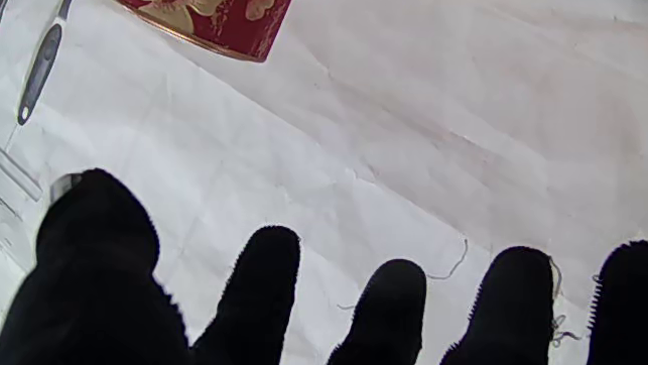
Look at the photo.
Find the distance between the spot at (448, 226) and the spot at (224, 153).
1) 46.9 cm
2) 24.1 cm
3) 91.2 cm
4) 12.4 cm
2
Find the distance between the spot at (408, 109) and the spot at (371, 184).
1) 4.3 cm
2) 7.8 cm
2
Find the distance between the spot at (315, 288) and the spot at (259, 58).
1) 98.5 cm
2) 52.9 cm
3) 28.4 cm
3
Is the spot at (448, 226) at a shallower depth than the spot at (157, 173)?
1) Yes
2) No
1
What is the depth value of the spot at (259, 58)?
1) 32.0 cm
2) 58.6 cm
1
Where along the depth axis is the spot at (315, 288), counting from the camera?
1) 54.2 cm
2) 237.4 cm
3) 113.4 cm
1
